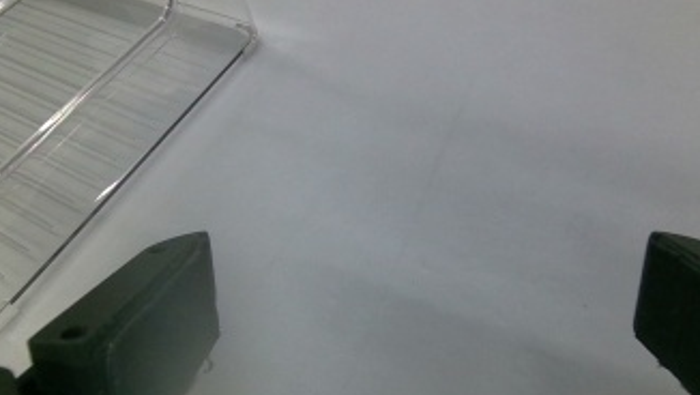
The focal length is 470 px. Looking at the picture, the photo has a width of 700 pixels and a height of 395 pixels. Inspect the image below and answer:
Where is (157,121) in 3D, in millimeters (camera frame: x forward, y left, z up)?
(188, 74, 29)

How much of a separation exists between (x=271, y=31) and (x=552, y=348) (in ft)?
0.555

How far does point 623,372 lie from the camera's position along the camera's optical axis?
116 millimetres

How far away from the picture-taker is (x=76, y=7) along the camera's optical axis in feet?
0.776

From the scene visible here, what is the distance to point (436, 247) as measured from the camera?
0.470ft

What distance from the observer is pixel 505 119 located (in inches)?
6.56

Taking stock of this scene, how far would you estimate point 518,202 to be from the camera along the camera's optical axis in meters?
0.148

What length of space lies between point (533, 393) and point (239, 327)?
85 millimetres

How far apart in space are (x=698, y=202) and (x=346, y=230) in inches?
4.39

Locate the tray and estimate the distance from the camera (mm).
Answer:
[54,114], 197 mm

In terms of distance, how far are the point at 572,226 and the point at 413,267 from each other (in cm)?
5.1

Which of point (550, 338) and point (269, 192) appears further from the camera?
point (269, 192)

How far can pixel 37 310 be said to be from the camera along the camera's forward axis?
0.494 feet

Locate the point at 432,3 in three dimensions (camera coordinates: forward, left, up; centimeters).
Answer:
(20.6, -3.7, 8.5)

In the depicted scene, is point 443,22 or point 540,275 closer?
point 540,275

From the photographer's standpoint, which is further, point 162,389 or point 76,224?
point 76,224

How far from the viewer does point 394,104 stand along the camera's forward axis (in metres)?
0.178

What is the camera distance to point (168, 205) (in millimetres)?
166
